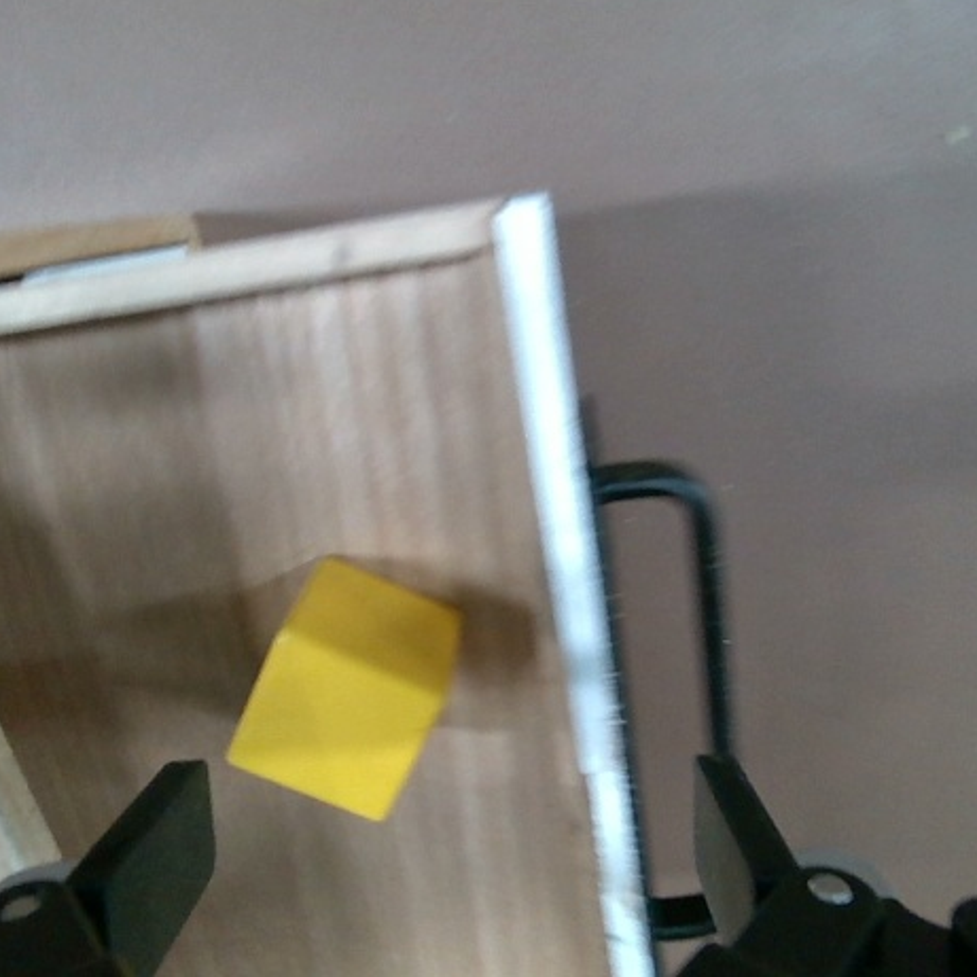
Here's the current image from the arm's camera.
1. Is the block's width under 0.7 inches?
nope
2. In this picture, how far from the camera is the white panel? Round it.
approximately 7 inches
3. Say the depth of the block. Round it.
approximately 8 inches
